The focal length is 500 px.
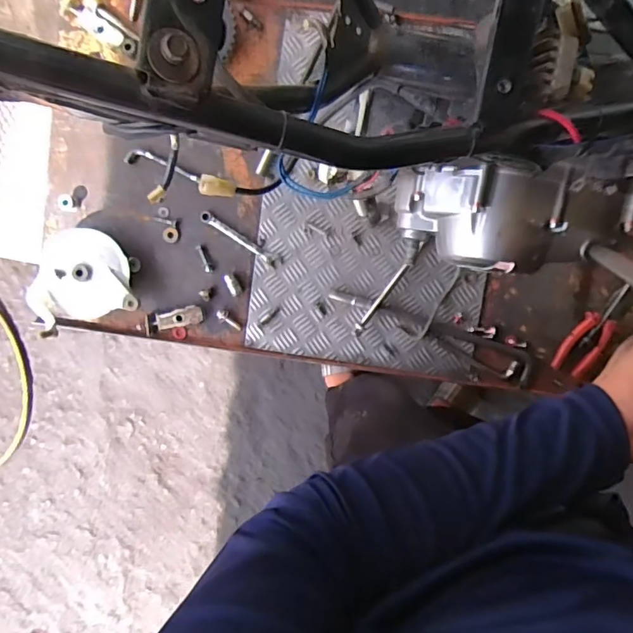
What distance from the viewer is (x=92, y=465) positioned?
135.0 cm

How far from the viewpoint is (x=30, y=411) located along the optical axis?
1.36 metres

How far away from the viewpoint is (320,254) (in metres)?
0.87

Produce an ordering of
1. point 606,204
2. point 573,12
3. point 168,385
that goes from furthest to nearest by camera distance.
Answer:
point 168,385
point 606,204
point 573,12

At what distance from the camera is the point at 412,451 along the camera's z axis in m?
0.37

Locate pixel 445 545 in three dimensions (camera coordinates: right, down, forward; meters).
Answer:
(0.085, 0.151, 0.330)

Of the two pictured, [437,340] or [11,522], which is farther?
[11,522]

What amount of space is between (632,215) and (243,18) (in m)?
0.67

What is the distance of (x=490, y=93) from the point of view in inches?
12.84

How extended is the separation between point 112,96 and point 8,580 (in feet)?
5.33

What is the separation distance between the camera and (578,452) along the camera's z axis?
0.34 meters

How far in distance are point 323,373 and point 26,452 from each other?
2.766 feet

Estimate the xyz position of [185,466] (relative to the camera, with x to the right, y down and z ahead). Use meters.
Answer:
(-0.363, 0.414, 1.382)

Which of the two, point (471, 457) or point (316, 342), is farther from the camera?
point (316, 342)

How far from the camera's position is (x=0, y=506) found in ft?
4.54

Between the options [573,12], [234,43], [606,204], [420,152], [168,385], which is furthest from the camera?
[168,385]

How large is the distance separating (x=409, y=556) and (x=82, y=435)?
4.117 ft

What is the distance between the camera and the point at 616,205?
49.0 centimetres

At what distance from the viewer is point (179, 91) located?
0.26 m

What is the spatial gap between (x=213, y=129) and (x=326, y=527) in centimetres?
25.1

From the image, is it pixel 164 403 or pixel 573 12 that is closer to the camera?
pixel 573 12

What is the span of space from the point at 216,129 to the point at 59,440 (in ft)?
4.38

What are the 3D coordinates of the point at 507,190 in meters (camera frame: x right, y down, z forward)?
(0.185, -0.122, 0.485)
